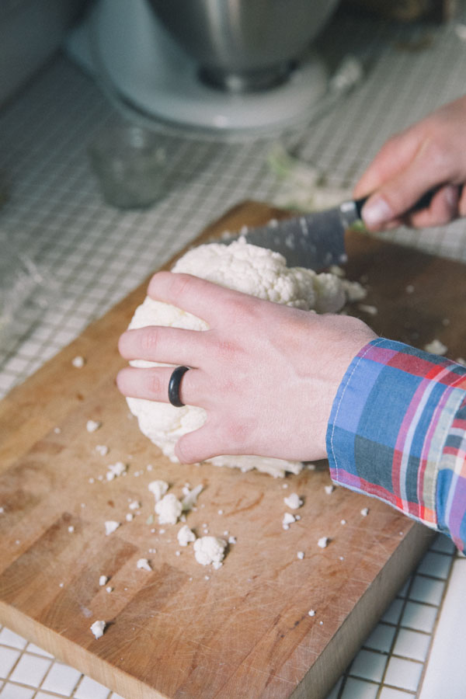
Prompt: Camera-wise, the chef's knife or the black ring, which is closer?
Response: It looks like the black ring is nearer.

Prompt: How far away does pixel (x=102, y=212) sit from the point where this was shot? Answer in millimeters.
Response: Roughly 1291 mm from the viewpoint.

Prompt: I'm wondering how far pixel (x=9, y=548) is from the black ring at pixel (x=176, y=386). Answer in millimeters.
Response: I'd say 186 mm.

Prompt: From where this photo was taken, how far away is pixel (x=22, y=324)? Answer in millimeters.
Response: The camera is 1122 mm from pixel (x=22, y=324).

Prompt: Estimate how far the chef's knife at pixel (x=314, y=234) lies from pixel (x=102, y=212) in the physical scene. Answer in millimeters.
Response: Around 380 mm.

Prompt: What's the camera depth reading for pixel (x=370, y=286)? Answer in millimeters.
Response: Roughly 1042 mm.

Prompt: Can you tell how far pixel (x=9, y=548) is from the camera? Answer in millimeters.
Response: The depth is 858 mm.

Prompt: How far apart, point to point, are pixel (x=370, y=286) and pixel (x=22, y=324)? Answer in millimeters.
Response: Looks like 348 mm.

